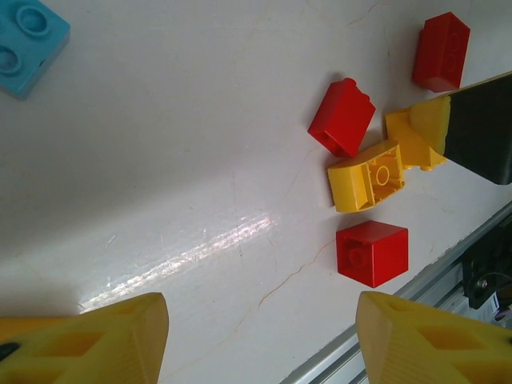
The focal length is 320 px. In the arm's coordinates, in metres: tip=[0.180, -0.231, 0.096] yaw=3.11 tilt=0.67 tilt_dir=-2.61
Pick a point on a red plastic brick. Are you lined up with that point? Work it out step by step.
Red plastic brick: at (372, 248)
Spot straight below the gripper: (173, 246)
Gap right in the image ≈ 0.118 m
Gap up in the image ≈ -0.014 m
Image right, in the arm's axes = (cos(yaw), sin(yaw)) = (cos(3.11), sin(3.11)) = (-1.000, 0.032)
Image up, in the arm's axes = (-sin(yaw), cos(yaw)) = (-0.032, -1.000)
Move = gap right × image right + gap up × image up = 0.118 × (-1.000, 0.032) + (-0.014) × (-0.032, -1.000) = (-0.118, 0.018) m
Target = tip + move = (0.180, -0.231) + (-0.118, 0.018) = (0.062, -0.213) m
Distance to move = √((-0.118)² + 0.018²) = 0.119 m
Lined up (within 0.02 m)? 0.119 ≥ 0.02, so no
